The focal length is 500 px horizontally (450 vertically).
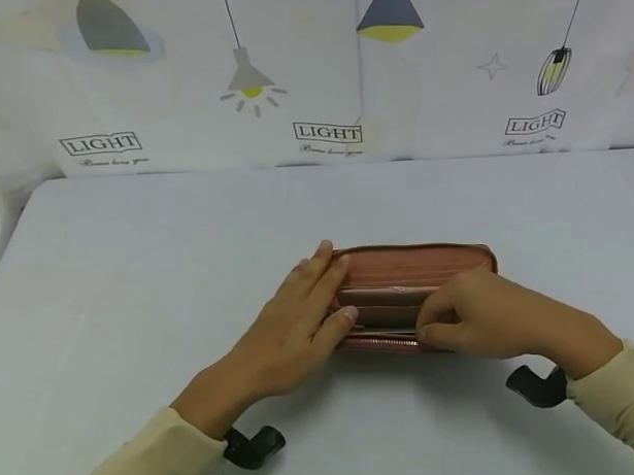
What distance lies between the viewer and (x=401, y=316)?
487 millimetres

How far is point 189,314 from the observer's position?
23.61 inches

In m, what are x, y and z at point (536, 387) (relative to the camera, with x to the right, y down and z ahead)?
(0.176, 0.135, 0.380)

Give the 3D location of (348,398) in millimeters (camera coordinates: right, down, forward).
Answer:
(32, 178, 500)

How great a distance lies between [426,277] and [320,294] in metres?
0.118

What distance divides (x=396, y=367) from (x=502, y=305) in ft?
0.579

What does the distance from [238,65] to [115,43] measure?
12.5 cm

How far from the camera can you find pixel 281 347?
42.1cm

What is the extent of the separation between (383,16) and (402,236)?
0.277 m

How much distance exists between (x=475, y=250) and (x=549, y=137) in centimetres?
30.2

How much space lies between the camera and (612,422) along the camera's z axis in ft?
1.052

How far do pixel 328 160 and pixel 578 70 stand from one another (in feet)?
1.172

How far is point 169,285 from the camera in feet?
2.083

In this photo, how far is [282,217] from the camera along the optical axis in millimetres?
691

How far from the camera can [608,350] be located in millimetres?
319

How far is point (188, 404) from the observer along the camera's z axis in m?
0.399

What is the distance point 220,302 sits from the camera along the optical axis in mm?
601

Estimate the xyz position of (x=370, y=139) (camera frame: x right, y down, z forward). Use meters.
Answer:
(0.074, -0.147, 0.686)
